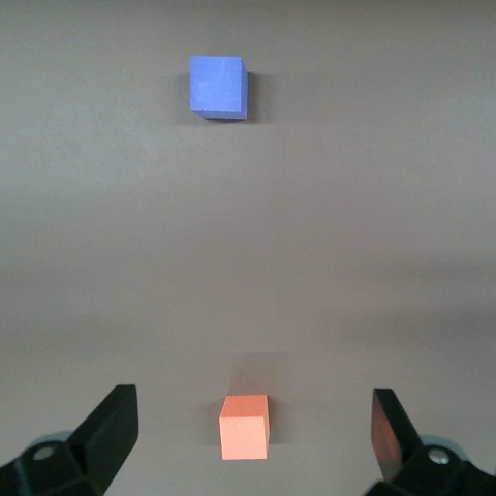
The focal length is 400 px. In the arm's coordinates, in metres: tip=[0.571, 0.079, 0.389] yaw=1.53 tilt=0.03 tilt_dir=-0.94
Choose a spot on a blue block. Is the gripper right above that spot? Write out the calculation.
Blue block: pixel (218, 78)
Where the gripper would land: (281, 254)
Error right in the picture ≈ -0.067 m
Error up in the picture ≈ 0.214 m
Picture right, in the arm's axes = (cos(yaw), sin(yaw)) = (cos(1.53), sin(1.53)) = (0.041, 0.999)
Picture up, in the arm's axes = (-sin(yaw), cos(yaw)) = (-0.999, 0.041)
Move = error right * picture right + error up * picture up = -0.067 * (0.041, 0.999) + 0.214 * (-0.999, 0.041) = (-0.217, -0.058) m
Target = tip + move = (0.571, 0.079) + (-0.217, -0.058) = (0.354, 0.021) m
Length of the move = sqrt((-0.217)^2 + (-0.058)^2) = 0.225 m
Lined up (within 0.02 m)? 0.225 >= 0.02, so no
